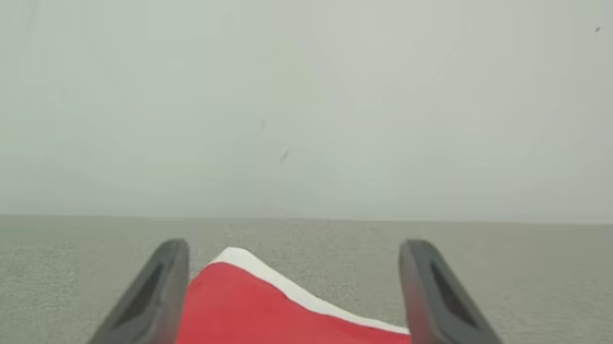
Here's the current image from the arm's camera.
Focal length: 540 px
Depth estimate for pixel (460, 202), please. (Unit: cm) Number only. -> 72.2
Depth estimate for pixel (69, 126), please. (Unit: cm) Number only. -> 53.8
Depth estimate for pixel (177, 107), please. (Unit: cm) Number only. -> 56.4
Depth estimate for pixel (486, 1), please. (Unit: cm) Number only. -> 62.0
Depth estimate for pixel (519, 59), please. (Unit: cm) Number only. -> 66.1
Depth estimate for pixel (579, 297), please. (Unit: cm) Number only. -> 40.5
